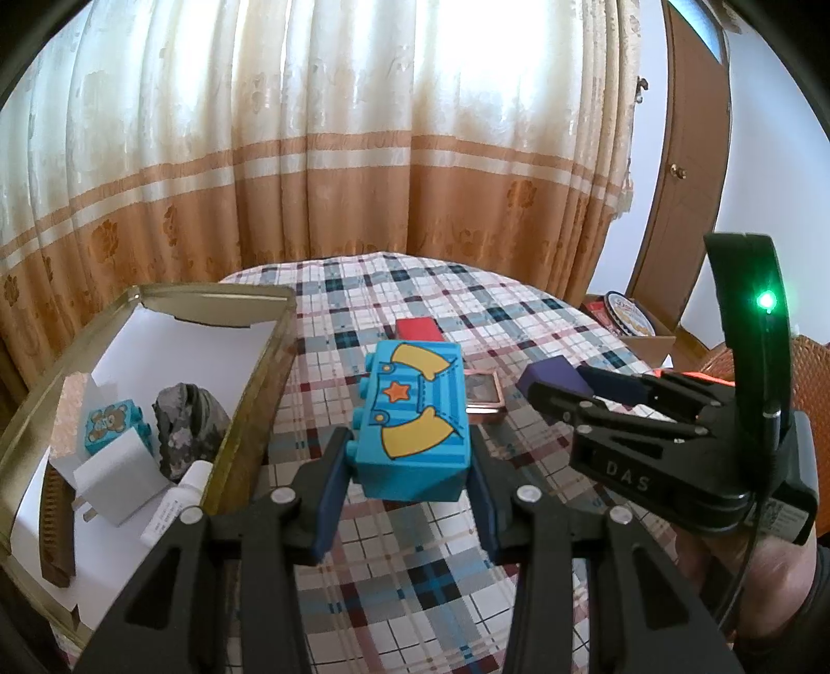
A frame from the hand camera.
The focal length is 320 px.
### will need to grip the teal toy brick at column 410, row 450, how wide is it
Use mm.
Somewhere near 41 millimeters.

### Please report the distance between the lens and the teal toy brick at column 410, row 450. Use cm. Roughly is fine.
Depth: 10 centimeters.

